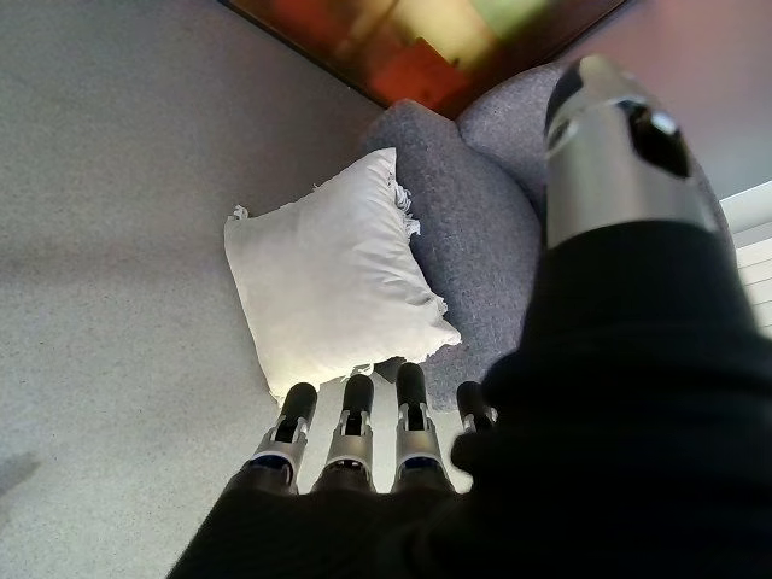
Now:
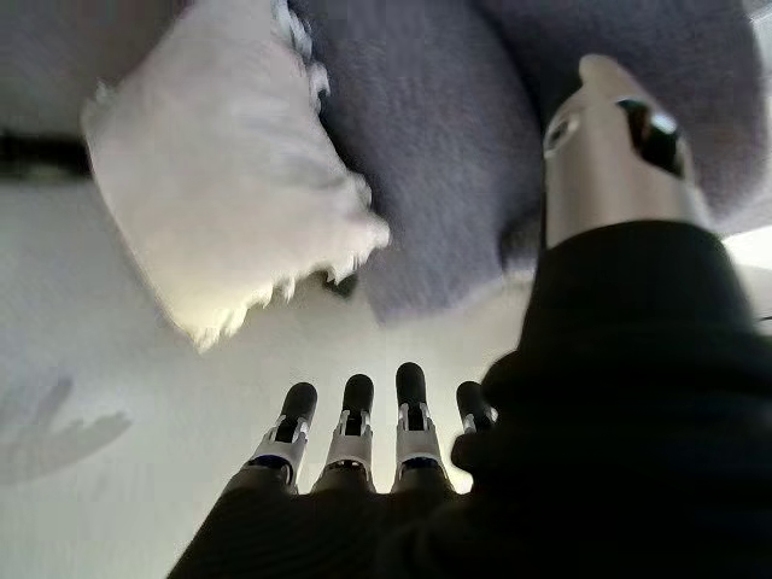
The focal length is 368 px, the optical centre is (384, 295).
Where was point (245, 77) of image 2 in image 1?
[371, 226]
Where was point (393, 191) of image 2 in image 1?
[464, 308]
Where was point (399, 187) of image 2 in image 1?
[467, 307]
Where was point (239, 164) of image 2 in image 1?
[361, 283]
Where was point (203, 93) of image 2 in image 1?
[341, 233]
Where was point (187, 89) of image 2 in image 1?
[330, 229]
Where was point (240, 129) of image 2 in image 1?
[364, 259]
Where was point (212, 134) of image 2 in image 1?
[344, 261]
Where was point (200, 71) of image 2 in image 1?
[341, 218]
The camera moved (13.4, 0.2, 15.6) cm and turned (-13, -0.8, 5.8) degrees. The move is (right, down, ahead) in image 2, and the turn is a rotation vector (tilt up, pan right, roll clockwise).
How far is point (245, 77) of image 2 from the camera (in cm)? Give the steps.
Match in image 1: (371, 226)
Lens distortion: small
With the camera's turn undone = (371, 226) rotated by (13, 0.8, -5.8) degrees = (364, 136)
Parallax in x = 364 - 245 = 119 px
Pixels from centre = 364 - 384 = -20 px
Depth = (focal length * move right - pixels from centre * move ahead) / parallax = (368 * 13.4 - (-20) * 15.6) / 119 = (4931.2 - (-312)) / 119 = 5243.2 / 119 = 44.1 cm
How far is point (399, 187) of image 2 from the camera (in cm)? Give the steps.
Match in image 1: (467, 307)
Lens distortion: small
With the camera's turn undone = (467, 307) rotated by (13, 0.8, -5.8) degrees = (471, 214)
Parallax in x = 471 - 399 = 72 px
Pixels from centre = 471 - 384 = 87 px
Depth = (focal length * move right - pixels from centre * move ahead) / parallax = (368 * 13.4 - 87 * 15.6) / 72 = (4931.2 - 1357.2) / 72 = 3574 / 72 = 49.6 cm
